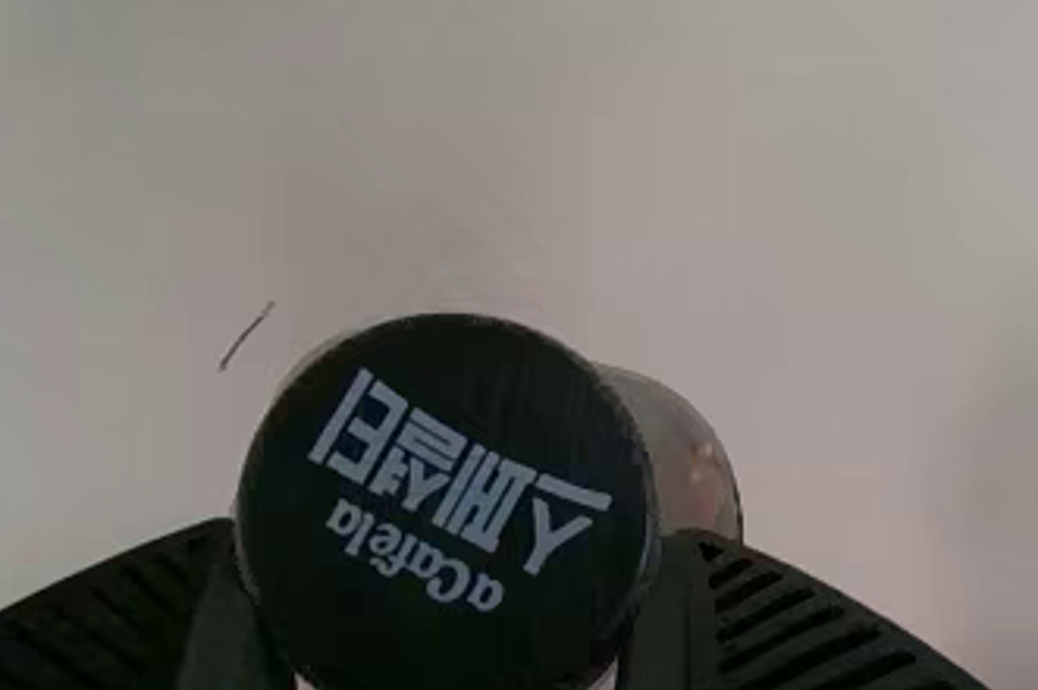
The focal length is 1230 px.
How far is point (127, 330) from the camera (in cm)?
31.6
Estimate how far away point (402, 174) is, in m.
0.331
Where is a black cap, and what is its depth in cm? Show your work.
Position in the image: (446, 512)
Edge pixels: (262, 430), (633, 615)
Size in pixels = sqrt((633 - 262)^2 + (615 - 430)^2) = 415 px
True size: about 3.7 cm
Distance = focal length * true size / size in pixels = 1230 * 3.7 / 415 = 11.0 cm
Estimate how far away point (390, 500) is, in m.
0.110
